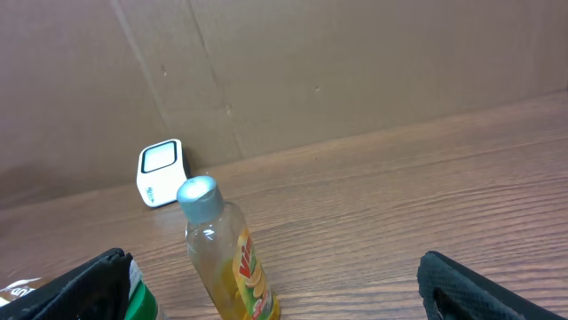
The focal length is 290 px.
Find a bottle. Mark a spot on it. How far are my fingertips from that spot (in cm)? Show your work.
Where the fingertips would meet: pixel (280, 264), depth ≈ 9.5 cm
Bottle: pixel (222, 252), depth ≈ 22.0 cm
Ahead = object depth - fingertip depth = 22.0 - 9.5 = 12.5 cm
Right of the fingertips ≈ -4.5 cm
Down from the fingertips ≈ 3.7 cm
Distance = √(ahead² + right² + down²) = √(12.5² + (-4.5)² + 3.7²) = 13.8 cm
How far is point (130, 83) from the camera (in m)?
0.601
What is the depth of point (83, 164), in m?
0.705
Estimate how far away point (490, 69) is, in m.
0.539
